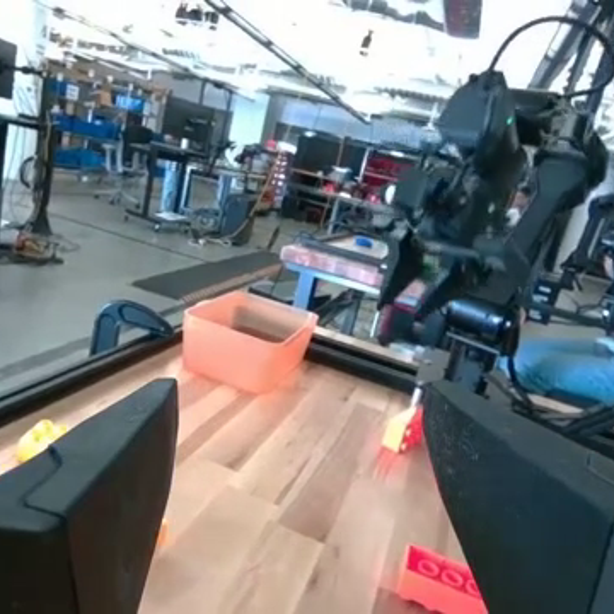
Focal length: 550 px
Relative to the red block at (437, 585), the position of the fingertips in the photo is higher.
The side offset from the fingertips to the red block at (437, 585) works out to 0.104 meters to the right.
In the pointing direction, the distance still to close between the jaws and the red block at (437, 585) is 0.180 meters.
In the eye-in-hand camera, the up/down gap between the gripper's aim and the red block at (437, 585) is 0.235 meters down.
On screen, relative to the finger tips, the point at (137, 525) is lower.
